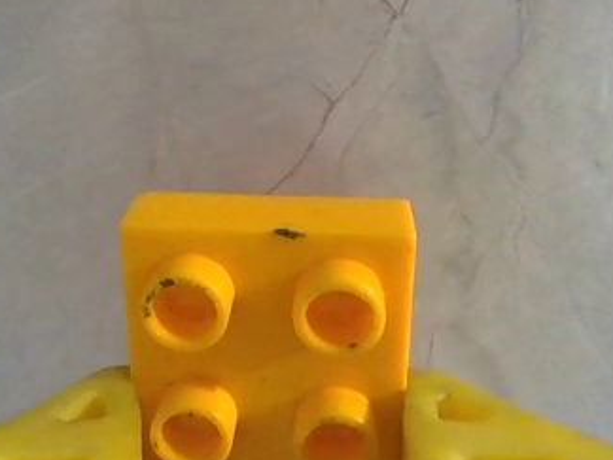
[request] I need to point straight at the yellow brick at (269, 305). How much left/right, how much up/down? (Unit: cm)
[reply] 0.1 centimeters to the left, 2.2 centimeters up
[request] what depth is the yellow brick at (269, 305) at
(Unit: cm)
[reply] 7.8 centimeters
